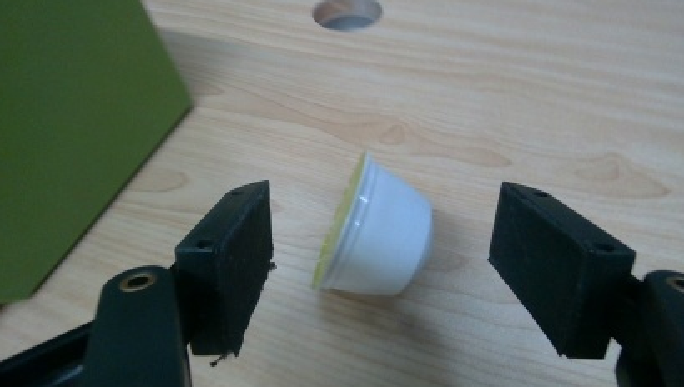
From the surface at (284, 341), how far is the surface at (182, 110)? A rough figure will do. Say it as you would aloud.
one hundred thirty-seven millimetres
Quick one: depth of the surface at (543, 287)? A rough figure will do. Say it as you would aloud.
seventy-eight millimetres
nearer the camera? the surface at (427, 264) or the surface at (199, 90)
the surface at (427, 264)
Which is further off, the surface at (182, 110) or the surface at (409, 322)?
the surface at (182, 110)
Which is closer to where the photo was taken from, the surface at (284, 341) or the surface at (566, 292)?
the surface at (566, 292)
